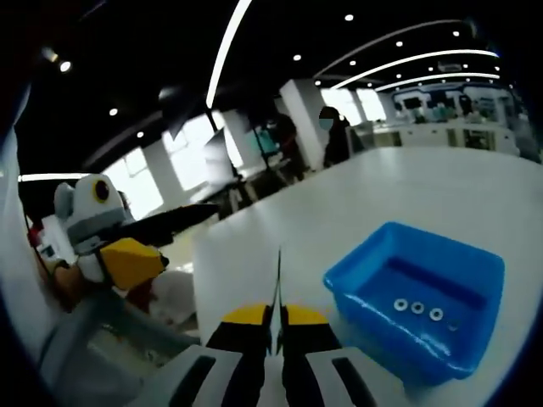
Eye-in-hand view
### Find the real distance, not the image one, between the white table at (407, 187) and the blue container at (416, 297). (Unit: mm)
Around 338 mm

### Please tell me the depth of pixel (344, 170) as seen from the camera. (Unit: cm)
Around 73.6 cm

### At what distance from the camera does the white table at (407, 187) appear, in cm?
Around 36.3 cm

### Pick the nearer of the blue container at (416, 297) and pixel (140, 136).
The blue container at (416, 297)

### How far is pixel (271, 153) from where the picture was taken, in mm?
Around 1841 mm

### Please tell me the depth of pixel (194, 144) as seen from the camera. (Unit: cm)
Around 338.7 cm

